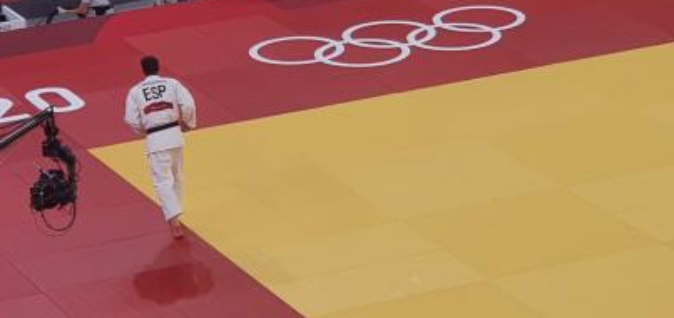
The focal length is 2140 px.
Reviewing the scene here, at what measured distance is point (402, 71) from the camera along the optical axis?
29.3 metres

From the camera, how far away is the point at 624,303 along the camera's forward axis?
22.2 metres

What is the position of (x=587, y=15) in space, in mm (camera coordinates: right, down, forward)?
(3661, -2087, 31242)

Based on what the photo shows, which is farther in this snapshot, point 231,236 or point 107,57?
point 107,57

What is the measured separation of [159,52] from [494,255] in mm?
8531

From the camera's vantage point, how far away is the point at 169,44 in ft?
101

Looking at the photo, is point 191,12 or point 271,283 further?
point 191,12

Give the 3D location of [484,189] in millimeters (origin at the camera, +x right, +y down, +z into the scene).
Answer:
(1733, 364, 25188)

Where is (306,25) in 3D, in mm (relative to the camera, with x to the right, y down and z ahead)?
(-442, -1951, 31377)

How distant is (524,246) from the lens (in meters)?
23.7

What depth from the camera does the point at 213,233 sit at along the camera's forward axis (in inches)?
957

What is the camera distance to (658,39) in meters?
30.2

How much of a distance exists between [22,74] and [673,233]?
10.3 meters

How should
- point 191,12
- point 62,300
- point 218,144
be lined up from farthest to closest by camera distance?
1. point 191,12
2. point 218,144
3. point 62,300

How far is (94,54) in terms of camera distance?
30.6 m

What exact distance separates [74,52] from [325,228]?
766 cm

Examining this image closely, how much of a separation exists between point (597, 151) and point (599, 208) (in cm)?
172

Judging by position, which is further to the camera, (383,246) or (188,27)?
(188,27)

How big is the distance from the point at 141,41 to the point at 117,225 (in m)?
6.96

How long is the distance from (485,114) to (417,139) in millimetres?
1240

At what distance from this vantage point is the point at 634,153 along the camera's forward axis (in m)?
26.0

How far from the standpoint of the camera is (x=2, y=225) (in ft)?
80.9

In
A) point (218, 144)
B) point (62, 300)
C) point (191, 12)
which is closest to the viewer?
point (62, 300)
